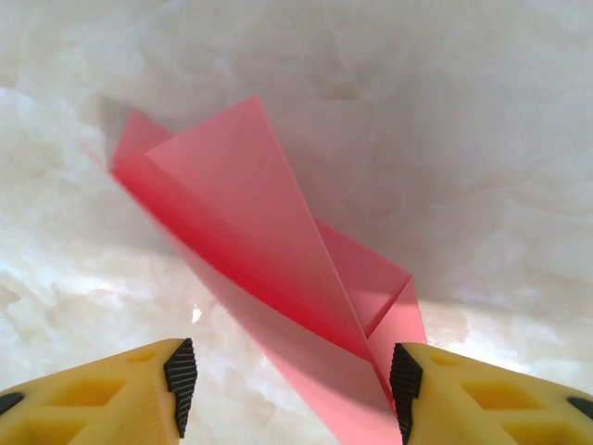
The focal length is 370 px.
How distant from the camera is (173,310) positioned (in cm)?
12.9

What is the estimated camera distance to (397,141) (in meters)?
0.10

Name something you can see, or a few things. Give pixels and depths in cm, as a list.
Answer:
- paper plane (269,232): 11.3 cm

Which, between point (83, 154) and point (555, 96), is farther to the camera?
point (83, 154)

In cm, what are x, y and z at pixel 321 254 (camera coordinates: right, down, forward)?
(0.9, 0.9, 11.1)

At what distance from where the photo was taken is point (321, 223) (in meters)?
0.11

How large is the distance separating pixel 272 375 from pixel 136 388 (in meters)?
0.07

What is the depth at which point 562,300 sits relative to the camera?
0.341 ft

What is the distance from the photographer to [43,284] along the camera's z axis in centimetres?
13.6

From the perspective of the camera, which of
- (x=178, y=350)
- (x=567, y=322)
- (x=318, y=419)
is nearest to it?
(x=178, y=350)

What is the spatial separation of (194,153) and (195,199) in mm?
14

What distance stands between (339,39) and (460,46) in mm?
31

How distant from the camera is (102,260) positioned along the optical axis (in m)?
0.13

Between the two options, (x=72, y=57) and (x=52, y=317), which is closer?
(x=72, y=57)

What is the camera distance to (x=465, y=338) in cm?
11.2

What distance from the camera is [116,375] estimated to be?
0.235ft

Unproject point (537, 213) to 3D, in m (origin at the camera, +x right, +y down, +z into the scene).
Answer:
(0.068, -0.003, 0.100)

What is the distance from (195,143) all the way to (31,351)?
0.11 metres
